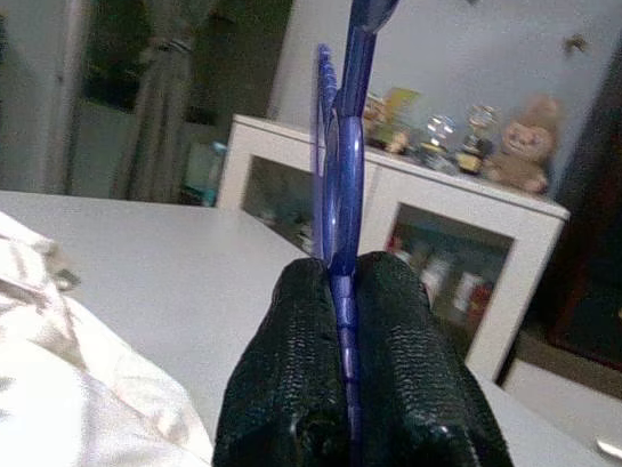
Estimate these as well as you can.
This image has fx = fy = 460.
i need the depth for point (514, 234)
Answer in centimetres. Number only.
96.6
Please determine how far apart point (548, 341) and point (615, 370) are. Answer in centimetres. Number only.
13.0
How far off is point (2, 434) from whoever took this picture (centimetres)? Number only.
21.1
